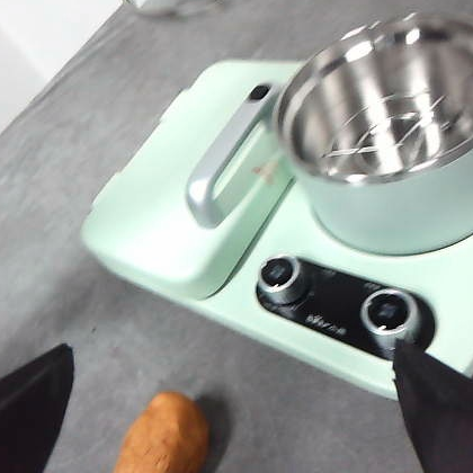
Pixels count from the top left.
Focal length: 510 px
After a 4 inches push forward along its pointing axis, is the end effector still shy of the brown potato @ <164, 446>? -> yes
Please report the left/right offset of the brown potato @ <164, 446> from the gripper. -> 1.9 inches left
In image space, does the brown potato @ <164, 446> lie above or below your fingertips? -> below
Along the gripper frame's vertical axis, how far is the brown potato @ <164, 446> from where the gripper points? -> 7.7 inches down
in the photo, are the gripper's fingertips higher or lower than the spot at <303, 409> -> higher
